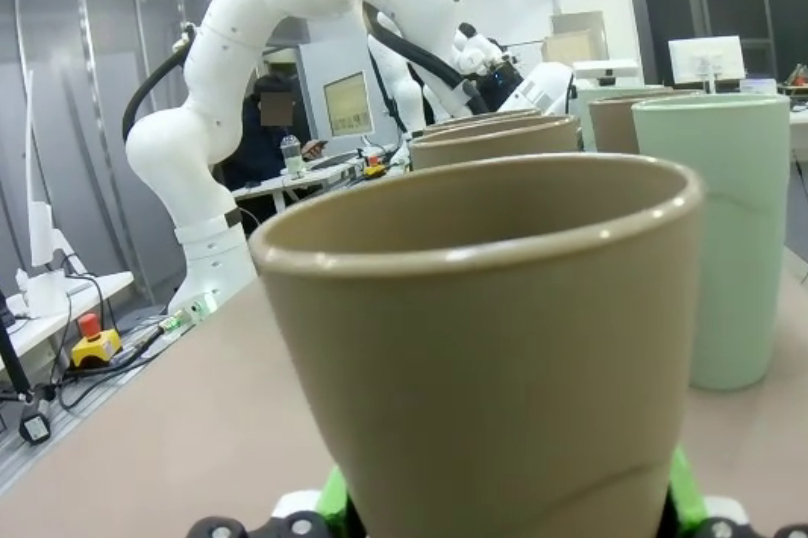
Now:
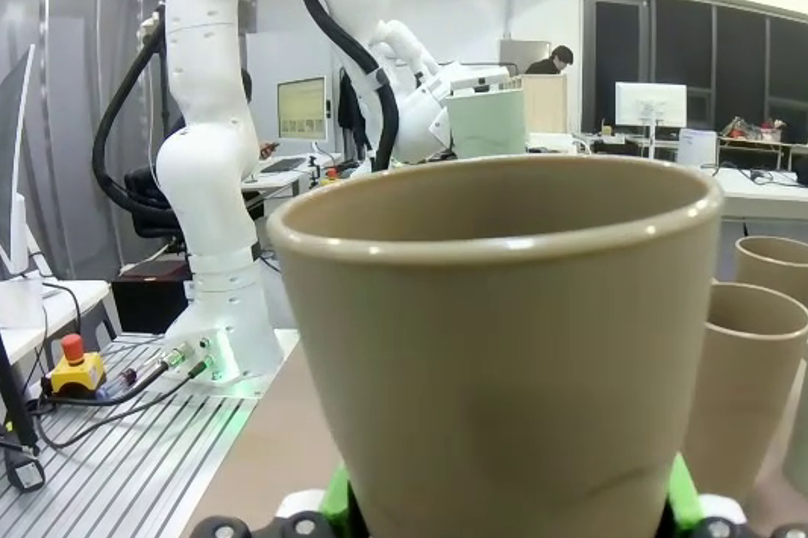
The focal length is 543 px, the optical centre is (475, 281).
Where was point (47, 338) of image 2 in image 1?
[71, 321]
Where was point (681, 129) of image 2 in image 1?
[740, 81]
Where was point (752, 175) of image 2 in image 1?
[794, 107]
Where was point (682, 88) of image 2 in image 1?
[736, 39]
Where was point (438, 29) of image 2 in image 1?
[486, 14]
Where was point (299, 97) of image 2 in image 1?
[344, 95]
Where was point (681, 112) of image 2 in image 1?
[738, 64]
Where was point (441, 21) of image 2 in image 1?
[488, 6]
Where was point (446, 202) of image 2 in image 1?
moved
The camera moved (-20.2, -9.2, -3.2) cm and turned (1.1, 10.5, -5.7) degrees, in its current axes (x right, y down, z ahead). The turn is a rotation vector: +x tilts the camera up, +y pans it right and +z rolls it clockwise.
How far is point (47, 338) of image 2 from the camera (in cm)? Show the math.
In image 1: (71, 321)
Lens distortion: too large to triangulate
Estimated depth ≈ 73.7 cm
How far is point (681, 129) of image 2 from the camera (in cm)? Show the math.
In image 1: (740, 81)
Lens distortion: too large to triangulate
Estimated depth ≈ 487.6 cm
